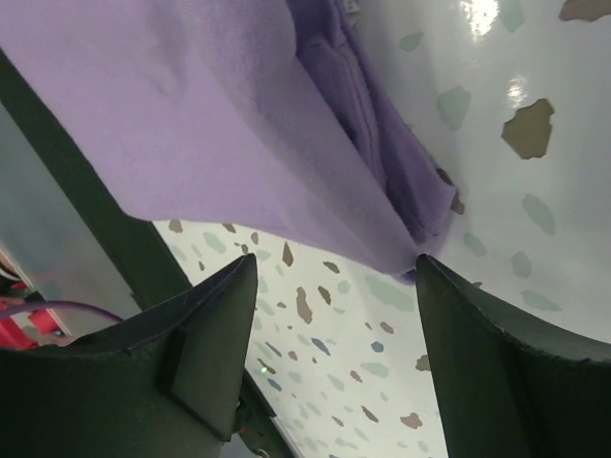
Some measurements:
Ignoring sideways offset, the lilac cloth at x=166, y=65 is ahead of the fingertips along the gripper's axis by 66 millimeters.
To center on the lilac cloth, the arm must translate left.
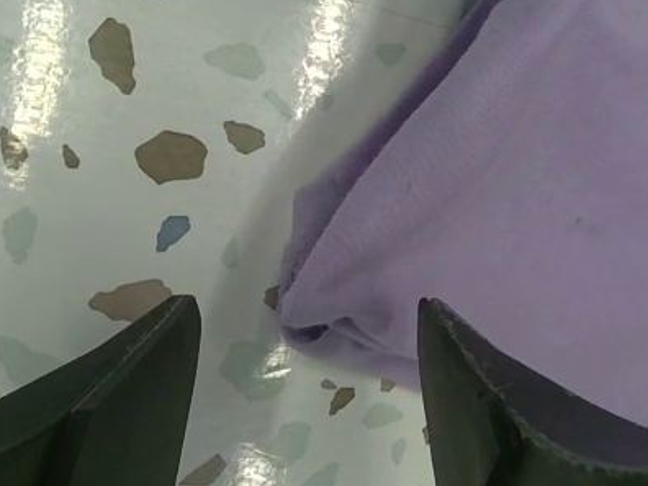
Ignoring sideways offset, the lilac cloth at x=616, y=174 is ahead of the fingertips along the gripper's axis by 57 millimeters.
To center on the lilac cloth, the arm must translate right.
